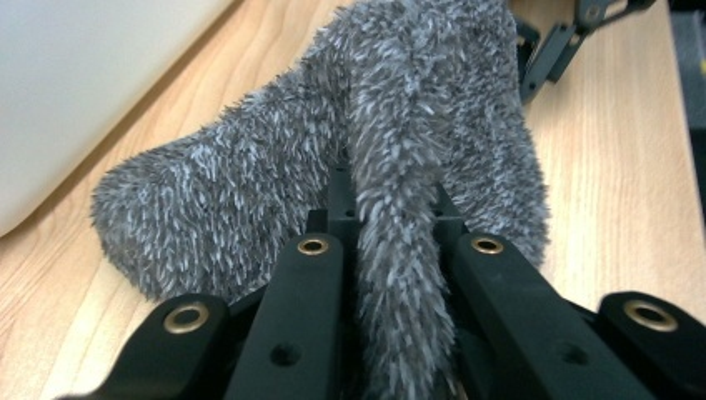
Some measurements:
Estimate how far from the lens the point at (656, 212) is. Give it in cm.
16.2
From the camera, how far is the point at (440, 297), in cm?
7.4
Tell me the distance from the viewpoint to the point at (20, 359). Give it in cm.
13.4
